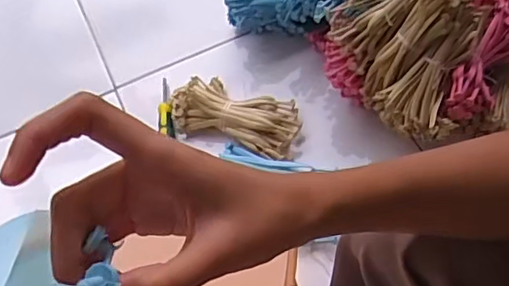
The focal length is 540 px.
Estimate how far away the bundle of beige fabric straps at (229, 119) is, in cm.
89.3
